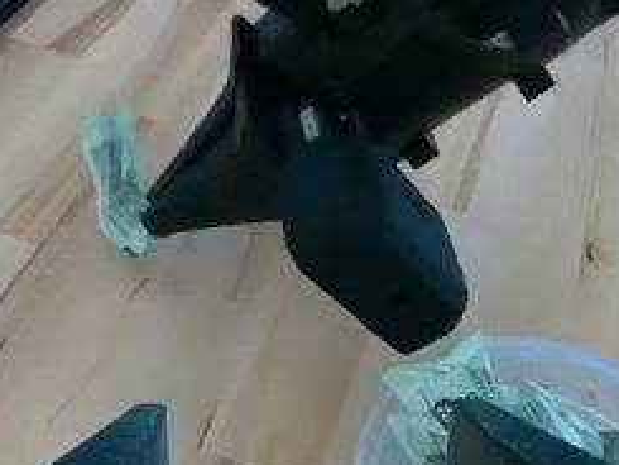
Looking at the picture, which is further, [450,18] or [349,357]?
[349,357]

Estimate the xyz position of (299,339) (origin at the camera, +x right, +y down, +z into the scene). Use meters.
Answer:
(-0.004, 0.039, 0.297)

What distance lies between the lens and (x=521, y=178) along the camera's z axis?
0.38 meters

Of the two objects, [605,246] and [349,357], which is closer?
[349,357]

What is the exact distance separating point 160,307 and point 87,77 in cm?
14.5

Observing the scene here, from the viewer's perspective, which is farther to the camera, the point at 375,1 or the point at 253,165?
the point at 253,165

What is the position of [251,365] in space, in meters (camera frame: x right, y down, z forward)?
(-0.021, 0.047, 0.286)

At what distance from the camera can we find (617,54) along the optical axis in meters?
0.46

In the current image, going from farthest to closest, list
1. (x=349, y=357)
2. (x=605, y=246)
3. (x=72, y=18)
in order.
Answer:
(x=72, y=18)
(x=605, y=246)
(x=349, y=357)

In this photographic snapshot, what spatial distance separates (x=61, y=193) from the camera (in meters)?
0.33

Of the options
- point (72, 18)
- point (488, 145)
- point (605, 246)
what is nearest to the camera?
point (605, 246)

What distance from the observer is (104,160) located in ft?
1.05

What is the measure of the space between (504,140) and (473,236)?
6.9 cm

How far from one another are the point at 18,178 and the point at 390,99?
0.17 meters

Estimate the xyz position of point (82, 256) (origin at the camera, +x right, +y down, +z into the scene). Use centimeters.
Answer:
(-8.8, 0.9, 31.1)

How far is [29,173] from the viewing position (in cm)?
34.0

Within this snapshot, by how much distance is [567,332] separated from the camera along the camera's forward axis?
31.5 centimetres

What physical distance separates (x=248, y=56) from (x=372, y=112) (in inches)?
1.98

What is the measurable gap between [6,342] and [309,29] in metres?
0.15

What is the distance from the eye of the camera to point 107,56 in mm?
403

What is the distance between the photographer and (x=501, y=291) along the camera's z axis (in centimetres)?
32.6

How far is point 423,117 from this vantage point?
261mm

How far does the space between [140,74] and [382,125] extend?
176 millimetres
